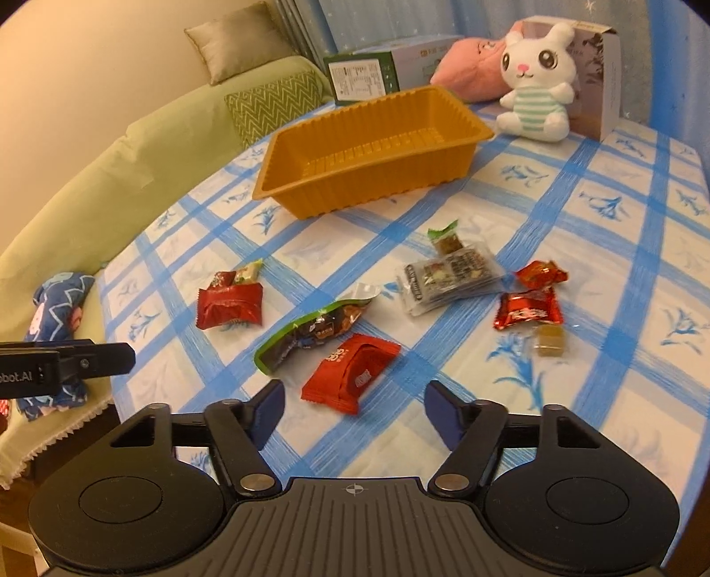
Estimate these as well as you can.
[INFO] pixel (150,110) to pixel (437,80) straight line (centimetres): 143.9
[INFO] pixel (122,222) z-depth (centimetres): 124.7
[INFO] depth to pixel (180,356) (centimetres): 30.8
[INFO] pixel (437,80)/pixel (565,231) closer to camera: pixel (565,231)
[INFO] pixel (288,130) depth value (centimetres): 46.0
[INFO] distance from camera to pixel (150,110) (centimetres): 116.6
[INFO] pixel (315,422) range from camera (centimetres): 22.9
